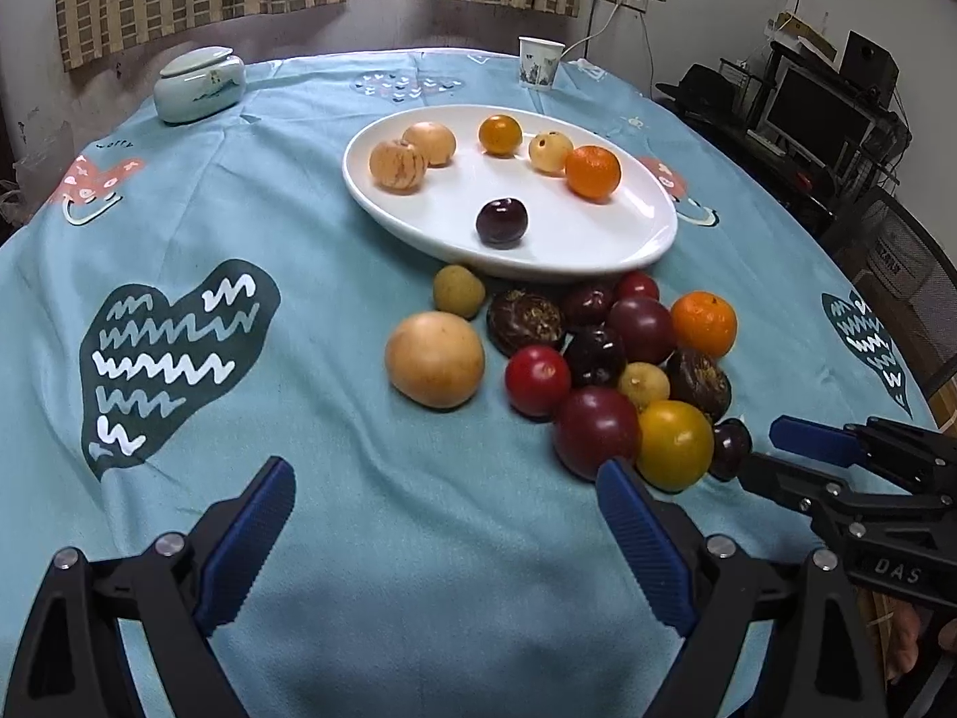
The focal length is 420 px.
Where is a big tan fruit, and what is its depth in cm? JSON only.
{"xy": [435, 360], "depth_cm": 17.3}
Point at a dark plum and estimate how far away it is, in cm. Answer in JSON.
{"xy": [500, 223], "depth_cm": 24.2}
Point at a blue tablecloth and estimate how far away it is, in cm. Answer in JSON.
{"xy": [243, 390], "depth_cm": 18.4}
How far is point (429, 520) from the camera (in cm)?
15.3
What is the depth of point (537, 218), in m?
0.29
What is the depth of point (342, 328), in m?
0.21
